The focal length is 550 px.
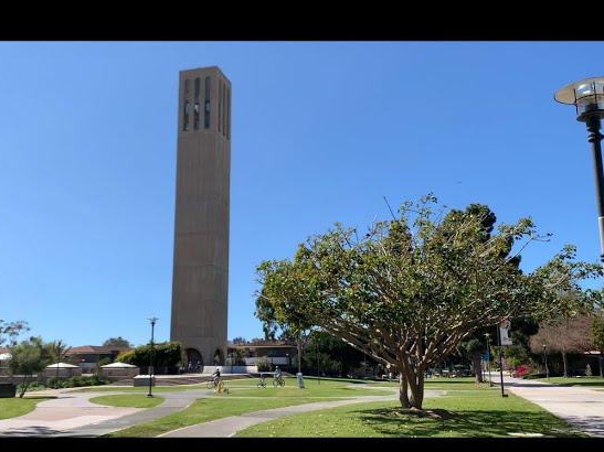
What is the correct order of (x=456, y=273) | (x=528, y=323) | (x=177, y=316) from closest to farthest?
1. (x=456, y=273)
2. (x=528, y=323)
3. (x=177, y=316)

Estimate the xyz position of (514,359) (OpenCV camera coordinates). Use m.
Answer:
(24.98, 15.83, 65.39)

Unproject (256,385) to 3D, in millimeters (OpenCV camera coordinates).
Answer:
(-3365, 11844, 40515)

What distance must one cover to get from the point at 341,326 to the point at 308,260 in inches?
94.9

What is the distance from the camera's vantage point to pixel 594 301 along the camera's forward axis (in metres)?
18.4

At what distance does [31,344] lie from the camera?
3354 centimetres

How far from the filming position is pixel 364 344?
63.3 feet

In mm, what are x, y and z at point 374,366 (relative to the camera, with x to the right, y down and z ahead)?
(9390, 18176, 70973)

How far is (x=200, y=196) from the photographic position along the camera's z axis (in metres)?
69.4

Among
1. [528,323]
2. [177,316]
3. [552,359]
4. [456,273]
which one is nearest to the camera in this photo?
[456,273]

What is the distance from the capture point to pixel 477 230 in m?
17.1

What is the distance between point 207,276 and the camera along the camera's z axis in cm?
6791

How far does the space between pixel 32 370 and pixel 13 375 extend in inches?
95.4

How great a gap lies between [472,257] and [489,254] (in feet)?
4.18

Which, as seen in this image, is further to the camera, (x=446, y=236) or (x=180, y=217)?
(x=180, y=217)

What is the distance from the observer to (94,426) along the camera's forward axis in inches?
597

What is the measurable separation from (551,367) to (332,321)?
157 feet

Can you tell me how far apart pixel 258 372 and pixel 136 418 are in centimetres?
5008

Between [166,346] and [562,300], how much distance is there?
46668mm

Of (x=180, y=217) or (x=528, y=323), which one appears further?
(x=180, y=217)

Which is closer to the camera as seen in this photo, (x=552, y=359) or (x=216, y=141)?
(x=552, y=359)

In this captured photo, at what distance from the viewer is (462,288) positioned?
49.7 ft

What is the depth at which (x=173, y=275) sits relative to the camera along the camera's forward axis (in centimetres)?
6896
